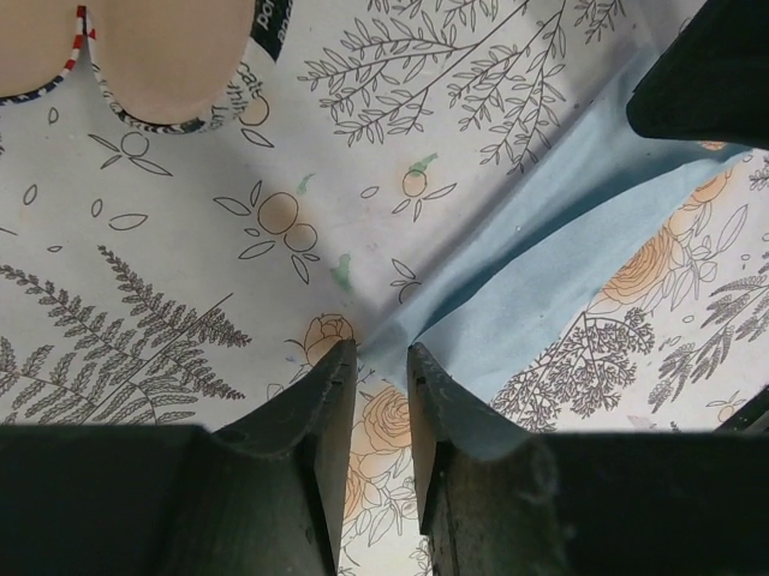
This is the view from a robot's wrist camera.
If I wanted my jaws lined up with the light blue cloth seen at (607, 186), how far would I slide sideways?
Right 79 mm.
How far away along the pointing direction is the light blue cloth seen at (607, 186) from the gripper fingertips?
About 53 mm.
